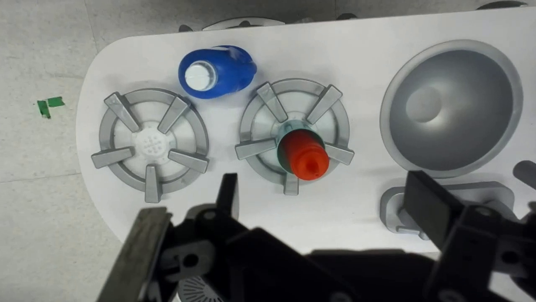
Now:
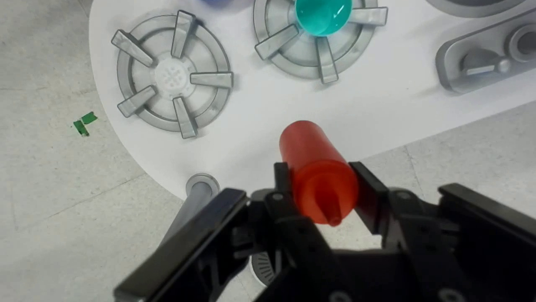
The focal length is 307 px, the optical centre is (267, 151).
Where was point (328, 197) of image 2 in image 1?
moved
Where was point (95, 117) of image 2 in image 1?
[62, 103]
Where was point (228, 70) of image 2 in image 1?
[206, 155]
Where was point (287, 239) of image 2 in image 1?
on the gripper
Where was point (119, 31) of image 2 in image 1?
[114, 93]
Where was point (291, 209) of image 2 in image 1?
on the gripper
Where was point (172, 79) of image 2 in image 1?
[152, 146]
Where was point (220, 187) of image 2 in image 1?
hidden
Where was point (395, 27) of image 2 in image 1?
[356, 163]
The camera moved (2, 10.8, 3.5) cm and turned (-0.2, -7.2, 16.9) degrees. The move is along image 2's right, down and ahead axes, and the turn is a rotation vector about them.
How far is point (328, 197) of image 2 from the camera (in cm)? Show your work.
Same point in image 1: it moved, so can't triangulate
Depth ≈ 14.5 cm
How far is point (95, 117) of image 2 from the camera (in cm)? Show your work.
Same point in image 1: (62, 103)
Lens distortion: small
With the camera's turn undone = (62, 103) rotated by (0.2, 7.2, -16.9) degrees = (109, 157)
Shift in y = 157 - 117 = 40 px
Pixels from centre = 157 - 151 = 6 px
Depth = (focal length · move down - pixels from centre · move ahead) / shift = (307 · 10.8 - 6 · 3.5) / 40 = (3315.6 - 21) / 40 = 3294.6 / 40 = 82.4 cm
